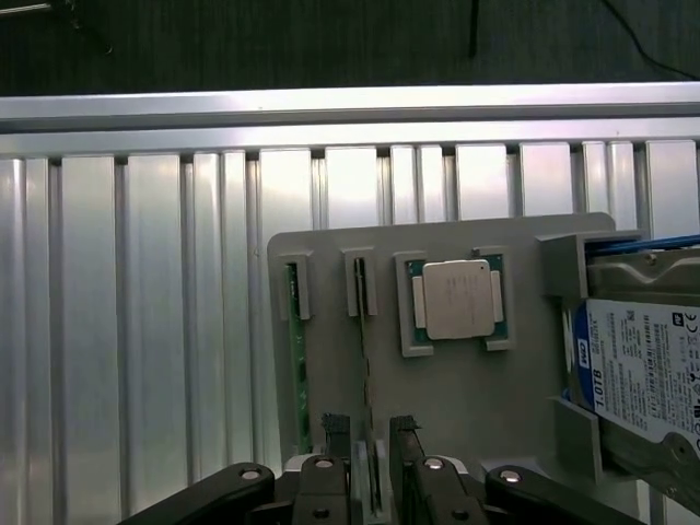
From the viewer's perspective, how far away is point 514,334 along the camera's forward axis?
0.791ft

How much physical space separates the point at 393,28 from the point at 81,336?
1.136 metres

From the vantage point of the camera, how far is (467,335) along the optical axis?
23.9 cm

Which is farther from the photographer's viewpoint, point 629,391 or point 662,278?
point 629,391

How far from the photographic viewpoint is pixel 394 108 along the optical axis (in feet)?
0.862

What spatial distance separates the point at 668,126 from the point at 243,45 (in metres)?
1.085

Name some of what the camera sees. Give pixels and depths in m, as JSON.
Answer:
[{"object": "grey holder", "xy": [470, 406], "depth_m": 0.250}, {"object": "square silver processor", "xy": [458, 299], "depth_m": 0.239}, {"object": "blue-labelled hard drive", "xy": [645, 377], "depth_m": 0.182}]

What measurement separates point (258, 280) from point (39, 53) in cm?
125.6

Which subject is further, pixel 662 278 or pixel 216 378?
pixel 216 378

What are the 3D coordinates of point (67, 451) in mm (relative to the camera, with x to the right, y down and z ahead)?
(-167, 109, 252)

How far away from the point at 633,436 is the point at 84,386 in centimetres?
29.1

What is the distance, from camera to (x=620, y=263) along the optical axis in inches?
7.64

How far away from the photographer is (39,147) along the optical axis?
256 mm

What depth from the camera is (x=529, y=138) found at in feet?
0.866

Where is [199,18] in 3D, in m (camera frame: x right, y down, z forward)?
(-0.390, -0.652, 1.113)

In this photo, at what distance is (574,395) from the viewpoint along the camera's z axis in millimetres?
238

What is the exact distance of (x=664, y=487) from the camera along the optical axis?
0.176m

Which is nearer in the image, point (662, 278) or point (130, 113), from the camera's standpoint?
point (662, 278)
